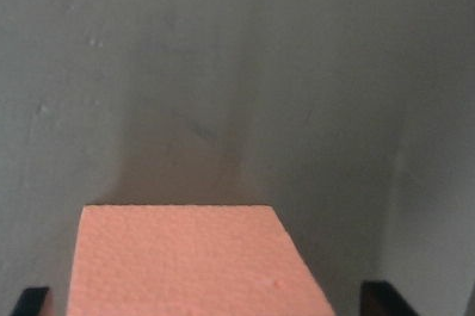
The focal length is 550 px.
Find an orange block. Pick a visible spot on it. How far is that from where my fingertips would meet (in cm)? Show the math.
Where the fingertips would meet: pixel (203, 301), depth ≈ 16.0 cm
Orange block: pixel (192, 296), depth ≈ 12.4 cm
Forward = object depth − fingertip depth = 12.4 − 16.0 = -3.6 cm
Right of the fingertips ≈ -0.5 cm
Down from the fingertips ≈ -1.4 cm
Distance = √(forward² + right² + down²) = √((-3.6)² + (-0.5)² + (-1.4)²) = 3.9 cm
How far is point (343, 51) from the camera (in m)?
0.168
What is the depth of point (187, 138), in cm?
17.1
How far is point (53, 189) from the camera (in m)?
0.172
